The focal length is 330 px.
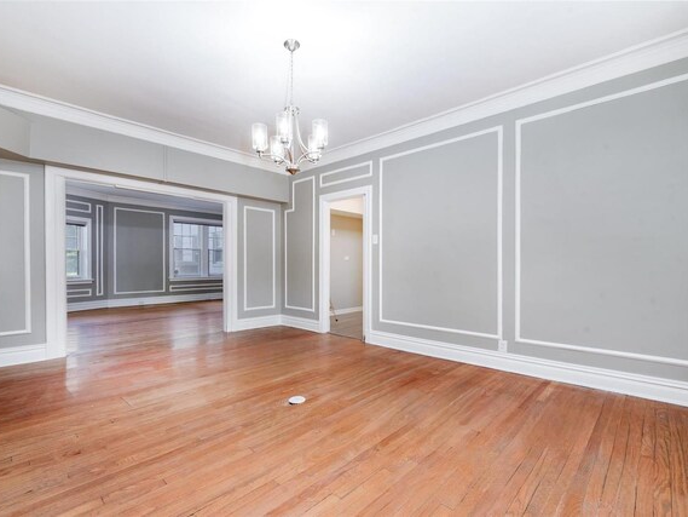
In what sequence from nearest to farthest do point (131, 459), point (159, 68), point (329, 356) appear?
point (131, 459) → point (159, 68) → point (329, 356)

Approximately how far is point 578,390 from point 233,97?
4.28 meters

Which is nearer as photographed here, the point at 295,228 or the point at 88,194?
the point at 295,228

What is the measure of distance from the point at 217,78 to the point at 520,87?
294 centimetres

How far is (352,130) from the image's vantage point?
4.31 m

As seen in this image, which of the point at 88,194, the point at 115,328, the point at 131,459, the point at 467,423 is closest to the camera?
the point at 131,459

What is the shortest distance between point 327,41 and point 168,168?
2.86 metres

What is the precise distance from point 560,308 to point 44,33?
4.88m

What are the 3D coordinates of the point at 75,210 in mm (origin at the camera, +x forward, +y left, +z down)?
(7115, 5980, -1074)

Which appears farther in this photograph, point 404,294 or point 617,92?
point 404,294

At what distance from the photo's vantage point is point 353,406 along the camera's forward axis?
102 inches

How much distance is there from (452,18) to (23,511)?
374 centimetres

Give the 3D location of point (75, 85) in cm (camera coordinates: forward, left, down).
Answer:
(311, 261, -168)

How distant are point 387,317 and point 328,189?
7.11ft

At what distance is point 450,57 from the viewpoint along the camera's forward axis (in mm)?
2834

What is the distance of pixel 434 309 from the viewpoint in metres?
4.01

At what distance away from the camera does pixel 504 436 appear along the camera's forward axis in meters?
2.18

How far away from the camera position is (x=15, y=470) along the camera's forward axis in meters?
1.71

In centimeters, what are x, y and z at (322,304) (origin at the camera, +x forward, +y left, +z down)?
(523, 36, 73)

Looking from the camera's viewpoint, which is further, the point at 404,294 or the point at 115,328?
the point at 115,328

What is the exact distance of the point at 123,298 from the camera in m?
7.96

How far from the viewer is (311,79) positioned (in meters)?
3.10

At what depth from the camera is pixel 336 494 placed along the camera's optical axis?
1604 millimetres
